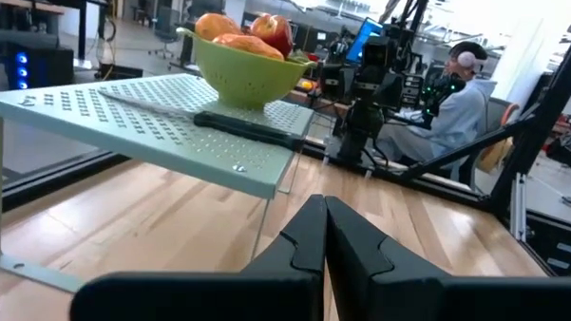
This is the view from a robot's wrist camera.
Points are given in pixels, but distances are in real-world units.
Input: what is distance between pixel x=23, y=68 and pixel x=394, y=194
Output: 3.406 metres
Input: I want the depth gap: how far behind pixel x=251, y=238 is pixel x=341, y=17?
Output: 2.958 metres
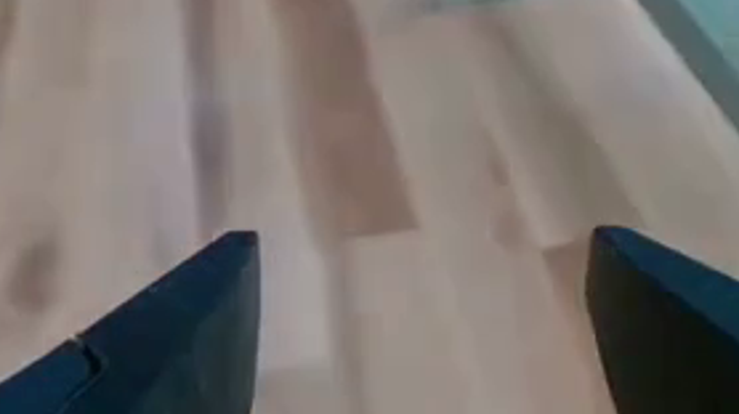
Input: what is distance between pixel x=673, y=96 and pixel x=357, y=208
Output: 0.160 metres
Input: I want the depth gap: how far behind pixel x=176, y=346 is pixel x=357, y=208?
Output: 0.287 metres
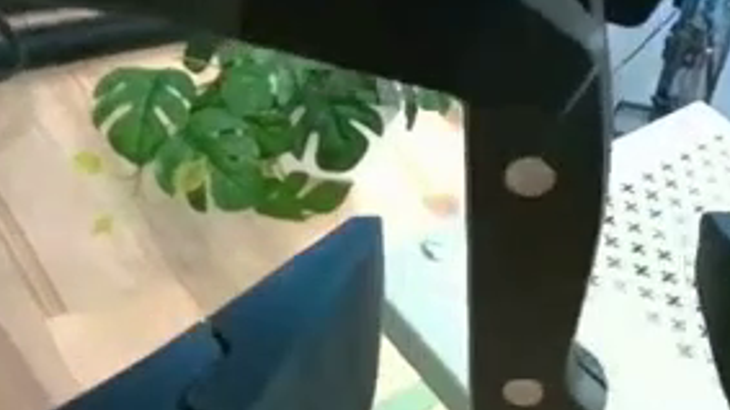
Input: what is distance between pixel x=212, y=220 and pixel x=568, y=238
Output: 0.394 metres
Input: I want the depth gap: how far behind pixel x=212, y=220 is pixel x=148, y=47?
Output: 0.081 metres
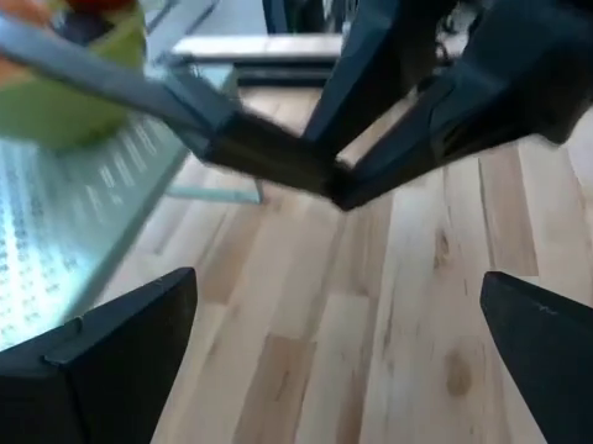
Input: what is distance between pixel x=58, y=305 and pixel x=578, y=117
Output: 0.223 metres
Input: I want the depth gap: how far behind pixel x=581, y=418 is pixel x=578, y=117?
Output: 0.041 metres
